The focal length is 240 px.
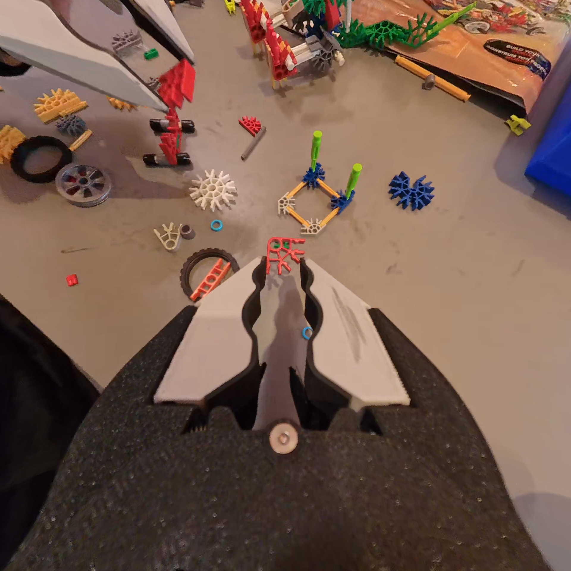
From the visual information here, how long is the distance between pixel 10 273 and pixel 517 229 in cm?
41.0

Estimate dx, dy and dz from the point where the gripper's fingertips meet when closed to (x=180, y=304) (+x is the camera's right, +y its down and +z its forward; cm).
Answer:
(-7.9, 2.9, 2.7)

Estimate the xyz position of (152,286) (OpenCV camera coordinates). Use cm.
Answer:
(-10.1, 0.1, 18.2)

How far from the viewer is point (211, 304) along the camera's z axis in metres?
0.096

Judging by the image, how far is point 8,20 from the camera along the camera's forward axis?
0.096m

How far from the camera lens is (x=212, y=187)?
0.204 meters

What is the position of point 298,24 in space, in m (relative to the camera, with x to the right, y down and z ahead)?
(0.013, -0.263, 0.241)

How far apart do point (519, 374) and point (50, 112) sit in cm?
44.2

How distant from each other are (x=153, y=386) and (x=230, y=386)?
2.1 centimetres

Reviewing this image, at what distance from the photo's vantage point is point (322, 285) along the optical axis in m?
0.109

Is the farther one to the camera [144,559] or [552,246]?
[552,246]

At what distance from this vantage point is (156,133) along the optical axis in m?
0.221

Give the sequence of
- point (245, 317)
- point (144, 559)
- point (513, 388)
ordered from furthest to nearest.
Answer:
point (513, 388)
point (245, 317)
point (144, 559)

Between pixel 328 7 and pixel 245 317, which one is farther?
pixel 328 7

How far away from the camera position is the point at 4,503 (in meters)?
0.164

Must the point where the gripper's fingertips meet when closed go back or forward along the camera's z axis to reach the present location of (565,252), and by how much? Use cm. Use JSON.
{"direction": "forward", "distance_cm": 4.9}

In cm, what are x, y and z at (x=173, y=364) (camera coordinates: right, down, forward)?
(-3.4, 2.3, 7.2)

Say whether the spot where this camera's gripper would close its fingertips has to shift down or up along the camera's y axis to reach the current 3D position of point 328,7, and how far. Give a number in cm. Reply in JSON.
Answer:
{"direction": "up", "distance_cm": 21.7}

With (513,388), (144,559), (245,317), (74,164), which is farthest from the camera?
(74,164)

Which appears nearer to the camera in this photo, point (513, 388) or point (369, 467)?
point (369, 467)

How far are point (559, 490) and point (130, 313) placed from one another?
31.1cm

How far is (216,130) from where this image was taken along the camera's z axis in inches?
8.86

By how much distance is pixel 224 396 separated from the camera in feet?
0.213

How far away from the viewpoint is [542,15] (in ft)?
0.900

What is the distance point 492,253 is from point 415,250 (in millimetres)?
65

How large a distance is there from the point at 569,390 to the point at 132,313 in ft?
1.050

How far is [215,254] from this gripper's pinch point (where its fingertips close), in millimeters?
65
